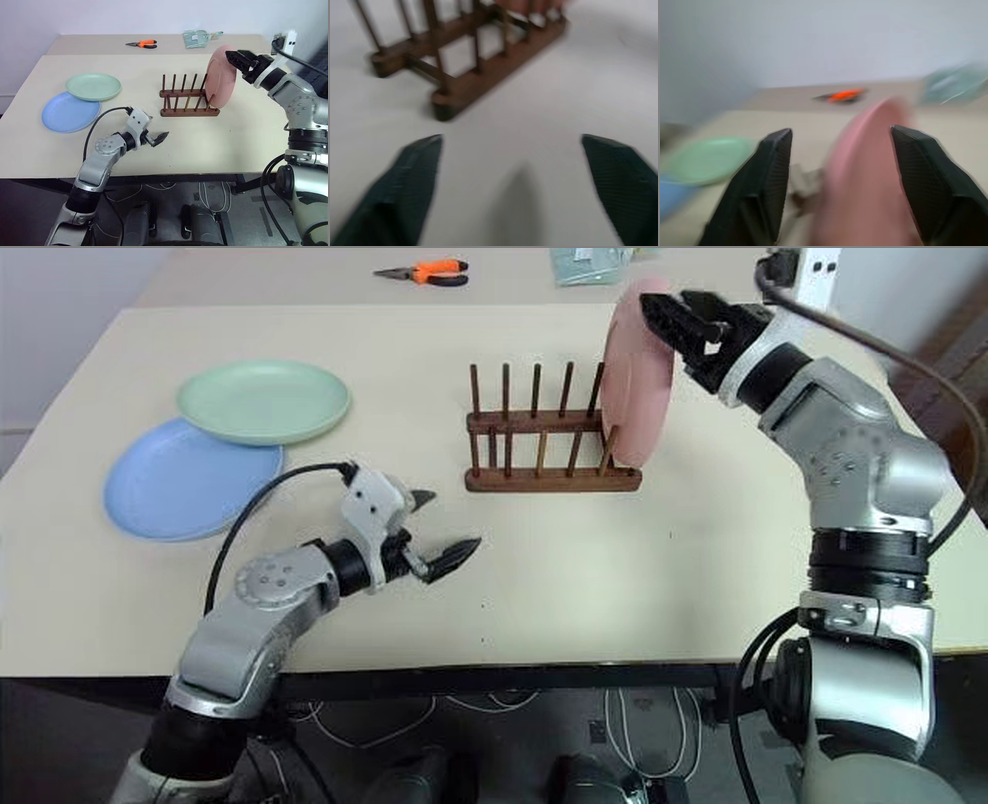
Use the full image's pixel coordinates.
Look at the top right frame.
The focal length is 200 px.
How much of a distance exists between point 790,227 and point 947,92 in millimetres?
427

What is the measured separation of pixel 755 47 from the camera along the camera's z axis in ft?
2.632

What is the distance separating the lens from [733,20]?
30.72 inches

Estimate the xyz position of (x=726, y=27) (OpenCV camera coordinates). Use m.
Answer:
(-0.384, -0.386, 0.805)

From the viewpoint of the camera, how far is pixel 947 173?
2.48 inches

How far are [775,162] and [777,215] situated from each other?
0.020m

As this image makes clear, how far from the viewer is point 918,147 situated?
2.88 inches

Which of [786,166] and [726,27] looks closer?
[786,166]

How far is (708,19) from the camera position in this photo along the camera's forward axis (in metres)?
0.816

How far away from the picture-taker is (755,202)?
0.195ft

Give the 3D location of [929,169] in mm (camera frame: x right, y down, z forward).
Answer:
(36, 16, 67)

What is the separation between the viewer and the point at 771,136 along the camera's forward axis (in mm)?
85

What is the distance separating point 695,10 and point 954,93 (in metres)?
0.976

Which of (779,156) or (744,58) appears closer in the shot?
(779,156)

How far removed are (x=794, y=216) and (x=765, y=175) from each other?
0.884 ft

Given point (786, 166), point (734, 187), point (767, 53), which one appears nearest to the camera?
point (734, 187)

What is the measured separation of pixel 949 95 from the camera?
0.441 meters

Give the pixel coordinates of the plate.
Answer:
(865, 174)
